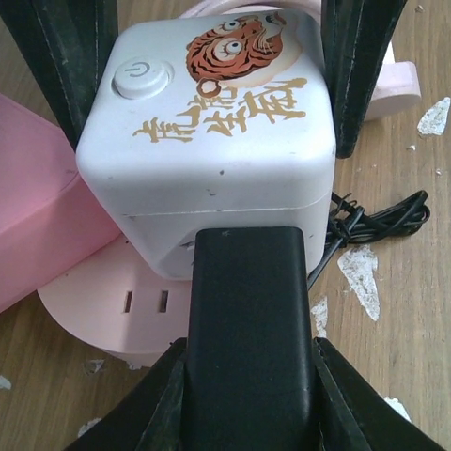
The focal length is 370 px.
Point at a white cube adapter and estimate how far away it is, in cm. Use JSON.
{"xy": [206, 132], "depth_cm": 7.4}
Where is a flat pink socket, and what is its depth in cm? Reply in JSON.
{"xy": [132, 305], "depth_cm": 12.3}
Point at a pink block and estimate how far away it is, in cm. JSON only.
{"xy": [8, 234], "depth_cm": 10.6}
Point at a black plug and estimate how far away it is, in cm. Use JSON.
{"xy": [248, 311], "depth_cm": 7.7}
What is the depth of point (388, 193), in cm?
18.0
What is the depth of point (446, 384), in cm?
15.2
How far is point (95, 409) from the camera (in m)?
0.15
